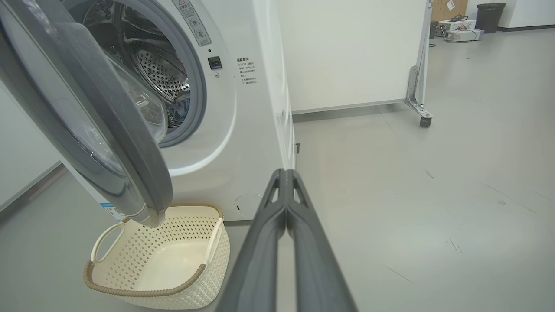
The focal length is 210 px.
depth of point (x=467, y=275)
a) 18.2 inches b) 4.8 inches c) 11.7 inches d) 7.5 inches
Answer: a) 18.2 inches
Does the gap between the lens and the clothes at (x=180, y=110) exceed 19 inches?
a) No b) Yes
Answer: b) Yes
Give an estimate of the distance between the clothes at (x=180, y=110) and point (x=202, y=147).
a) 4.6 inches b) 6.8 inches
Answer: b) 6.8 inches
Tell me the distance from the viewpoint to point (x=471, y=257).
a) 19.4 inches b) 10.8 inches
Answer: a) 19.4 inches
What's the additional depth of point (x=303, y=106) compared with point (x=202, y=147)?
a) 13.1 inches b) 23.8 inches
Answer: b) 23.8 inches
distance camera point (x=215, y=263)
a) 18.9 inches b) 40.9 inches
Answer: a) 18.9 inches
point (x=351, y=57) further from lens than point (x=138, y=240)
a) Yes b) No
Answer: a) Yes
